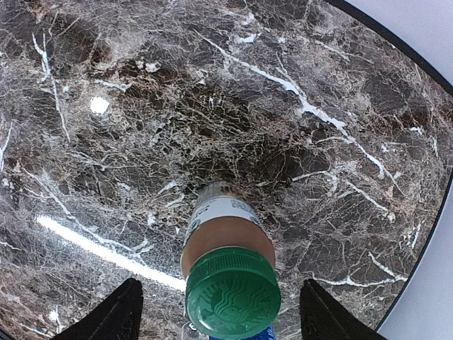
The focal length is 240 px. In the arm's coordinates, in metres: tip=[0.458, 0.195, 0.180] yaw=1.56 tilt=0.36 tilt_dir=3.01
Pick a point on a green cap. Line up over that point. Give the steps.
Green cap: at (231, 288)
Where the gripper would land: (220, 293)
Gap right in the image ≈ 0.004 m
Gap up in the image ≈ 0.007 m
Image right, in the arm's axes = (cos(yaw), sin(yaw)) = (cos(1.56), sin(1.56)) = (0.011, 1.000)
Image up, in the arm's axes = (-sin(yaw), cos(yaw)) = (-1.000, 0.011)
Move = gap right · image right + gap up · image up = 0.004 · (0.011, 1.000) + 0.007 · (-1.000, 0.011) = (-0.007, 0.004) m
Goal = tip + move = (0.458, 0.195) + (-0.007, 0.004) = (0.451, 0.199) m
Length of the move = √((-0.007)² + 0.004²) = 0.008 m
Lined up before moving (within 0.02 m)? 0.008 < 0.02, so yes
